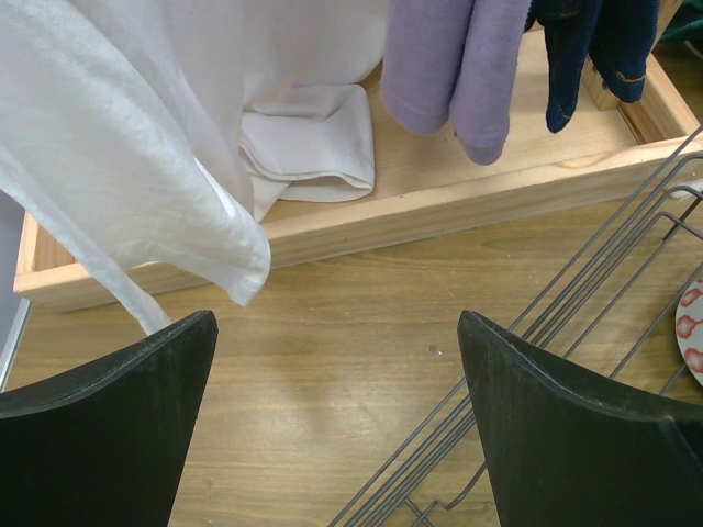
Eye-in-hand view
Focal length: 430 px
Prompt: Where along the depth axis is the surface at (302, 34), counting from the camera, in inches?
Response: Approx. 15.1 inches.

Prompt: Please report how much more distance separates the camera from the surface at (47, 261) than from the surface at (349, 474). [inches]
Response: Approx. 2.2 inches.

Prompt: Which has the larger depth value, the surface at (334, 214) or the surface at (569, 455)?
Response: The surface at (334, 214).

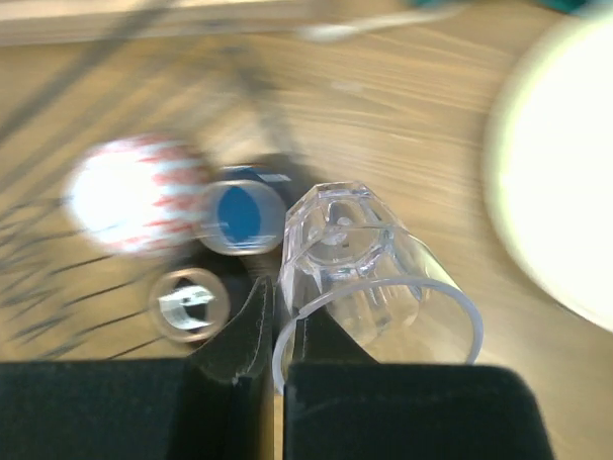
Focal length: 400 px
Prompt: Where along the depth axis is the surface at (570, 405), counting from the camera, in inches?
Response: Approx. 11.8 inches.

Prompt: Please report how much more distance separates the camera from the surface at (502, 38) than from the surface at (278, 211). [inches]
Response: Approx. 1.7 inches.

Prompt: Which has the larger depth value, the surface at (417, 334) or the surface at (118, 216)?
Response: The surface at (118, 216).

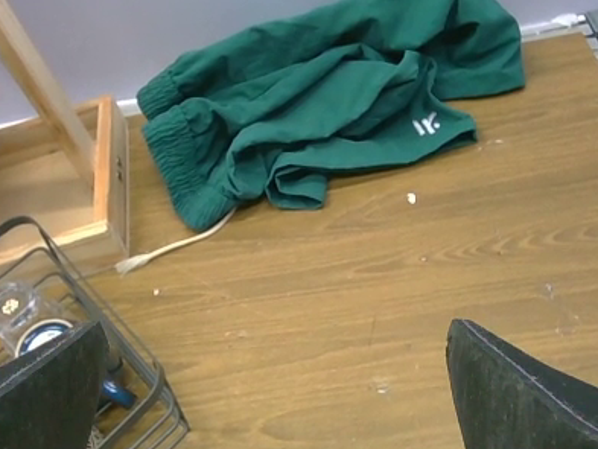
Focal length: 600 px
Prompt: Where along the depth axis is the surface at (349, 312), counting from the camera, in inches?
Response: Approx. 20.5 inches.

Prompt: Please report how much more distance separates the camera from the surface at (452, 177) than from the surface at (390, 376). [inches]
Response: Approx. 4.9 inches.

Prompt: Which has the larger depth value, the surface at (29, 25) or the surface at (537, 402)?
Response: The surface at (29, 25).

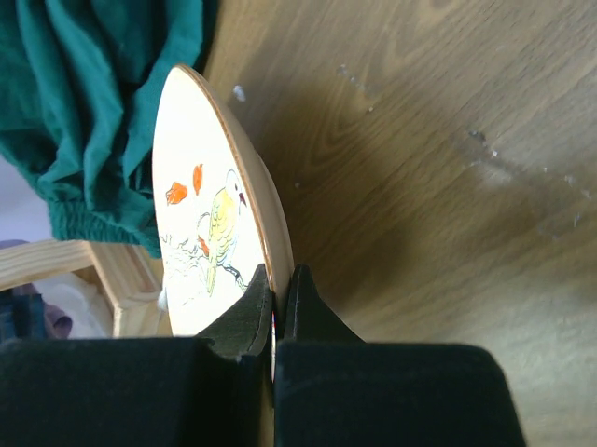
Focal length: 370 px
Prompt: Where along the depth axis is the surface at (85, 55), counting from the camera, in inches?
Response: Approx. 10.3 inches.

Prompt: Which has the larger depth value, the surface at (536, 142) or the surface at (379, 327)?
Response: The surface at (379, 327).

